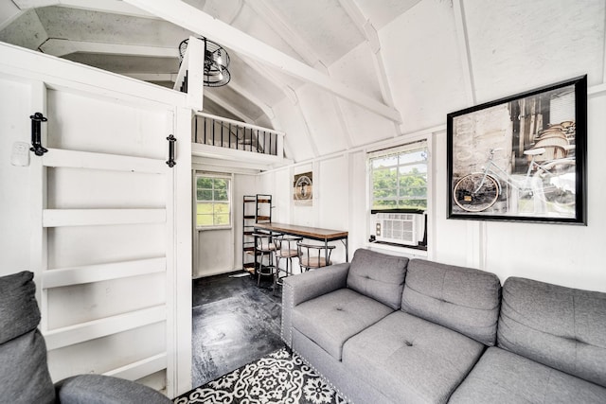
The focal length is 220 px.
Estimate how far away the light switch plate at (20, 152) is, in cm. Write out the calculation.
Edge pixels: (20, 141), (20, 166)
True span ≈ 13.6 cm
Span in pixels = 166 − 141 = 25 px
Depth = focal length × true span ÷ span in pixels = 220 × 13.6 ÷ 25 = 119.7 cm
